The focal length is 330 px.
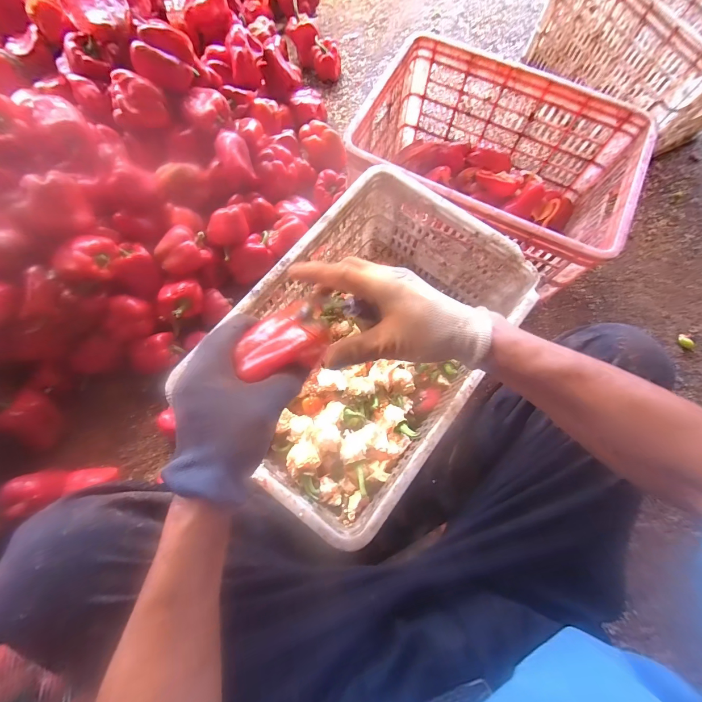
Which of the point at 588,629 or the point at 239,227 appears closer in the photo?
the point at 588,629

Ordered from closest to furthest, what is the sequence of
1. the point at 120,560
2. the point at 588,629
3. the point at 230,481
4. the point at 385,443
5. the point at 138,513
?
1. the point at 230,481
2. the point at 120,560
3. the point at 138,513
4. the point at 588,629
5. the point at 385,443

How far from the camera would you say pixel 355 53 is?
3.213 ft

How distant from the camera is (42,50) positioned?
2.334ft

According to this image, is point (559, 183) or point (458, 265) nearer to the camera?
point (458, 265)

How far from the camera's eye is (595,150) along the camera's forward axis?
0.655 metres

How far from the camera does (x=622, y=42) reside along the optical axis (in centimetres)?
70.1

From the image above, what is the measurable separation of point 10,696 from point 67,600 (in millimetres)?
407

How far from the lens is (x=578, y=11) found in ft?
2.462

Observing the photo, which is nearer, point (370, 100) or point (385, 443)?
point (385, 443)

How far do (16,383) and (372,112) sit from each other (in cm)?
85.4

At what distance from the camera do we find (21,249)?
1.862 feet

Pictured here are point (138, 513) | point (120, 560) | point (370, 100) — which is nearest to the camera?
point (120, 560)

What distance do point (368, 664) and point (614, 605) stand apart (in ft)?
0.897

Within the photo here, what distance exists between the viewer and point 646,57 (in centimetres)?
67.5

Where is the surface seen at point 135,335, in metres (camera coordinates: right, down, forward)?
(-0.446, -0.031, 0.679)

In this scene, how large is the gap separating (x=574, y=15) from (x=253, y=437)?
1.150m

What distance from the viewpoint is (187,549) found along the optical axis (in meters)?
0.241

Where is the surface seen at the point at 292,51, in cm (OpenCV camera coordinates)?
(-17.7, -90.0, 98.4)

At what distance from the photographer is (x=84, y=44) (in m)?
0.658

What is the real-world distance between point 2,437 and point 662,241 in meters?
1.479

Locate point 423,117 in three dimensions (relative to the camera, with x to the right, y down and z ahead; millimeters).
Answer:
(171, -552, 776)

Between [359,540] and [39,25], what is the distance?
1.141 meters
